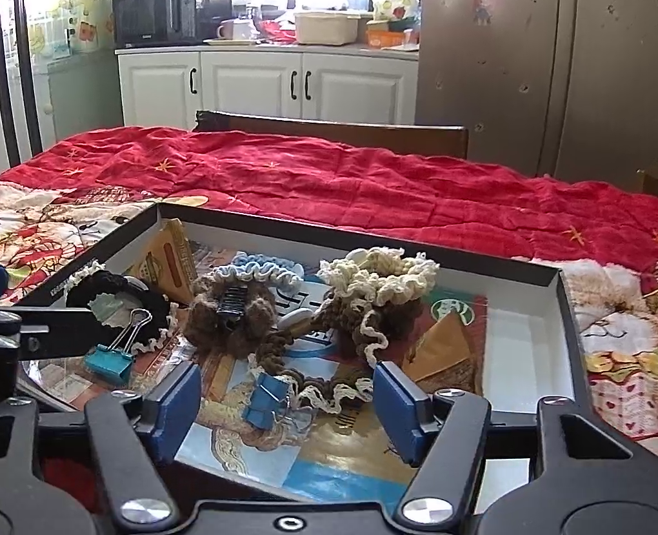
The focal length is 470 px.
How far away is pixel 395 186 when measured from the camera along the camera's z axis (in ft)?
1.690

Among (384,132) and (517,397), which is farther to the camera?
(384,132)

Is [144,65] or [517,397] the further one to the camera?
[144,65]

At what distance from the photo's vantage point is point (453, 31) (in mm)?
1209

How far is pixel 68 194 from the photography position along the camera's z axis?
478mm

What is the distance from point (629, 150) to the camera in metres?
1.202

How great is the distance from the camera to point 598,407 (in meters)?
0.248

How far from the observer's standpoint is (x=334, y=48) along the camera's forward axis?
1.680 m

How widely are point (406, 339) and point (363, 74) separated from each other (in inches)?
62.92

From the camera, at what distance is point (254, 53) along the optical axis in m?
1.750

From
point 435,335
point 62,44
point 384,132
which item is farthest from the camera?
point 62,44

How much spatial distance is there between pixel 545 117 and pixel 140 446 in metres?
1.423

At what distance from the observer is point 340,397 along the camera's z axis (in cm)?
23.4

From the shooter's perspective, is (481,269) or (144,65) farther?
(144,65)

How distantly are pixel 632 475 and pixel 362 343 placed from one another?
7.48 inches

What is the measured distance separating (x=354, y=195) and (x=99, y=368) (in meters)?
0.318

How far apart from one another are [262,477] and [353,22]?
6.157 ft

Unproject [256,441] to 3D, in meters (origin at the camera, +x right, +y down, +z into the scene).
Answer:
(-0.034, 0.085, 0.222)

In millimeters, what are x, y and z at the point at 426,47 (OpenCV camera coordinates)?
(288, -622, 1254)

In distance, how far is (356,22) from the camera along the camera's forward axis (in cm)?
175.0

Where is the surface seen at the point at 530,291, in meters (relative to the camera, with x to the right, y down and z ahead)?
(0.142, 0.017, 0.318)

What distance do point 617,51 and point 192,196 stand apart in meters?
1.261

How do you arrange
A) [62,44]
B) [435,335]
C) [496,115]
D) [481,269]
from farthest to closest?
[62,44], [496,115], [481,269], [435,335]
